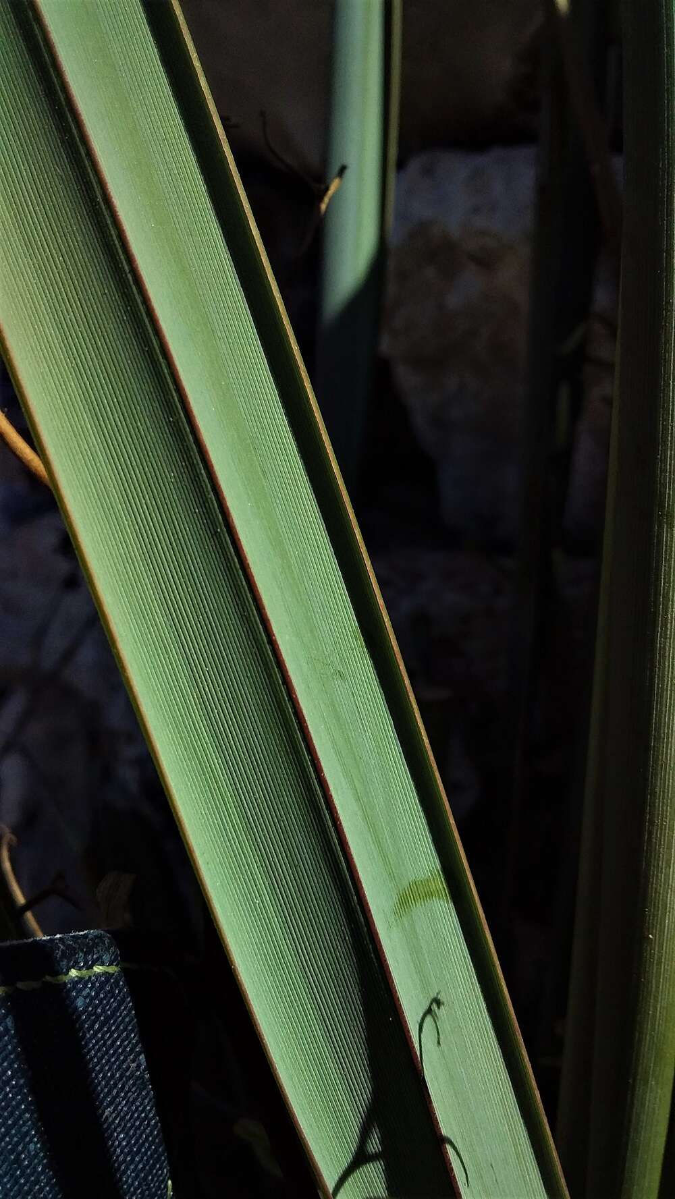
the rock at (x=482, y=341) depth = 637 millimeters
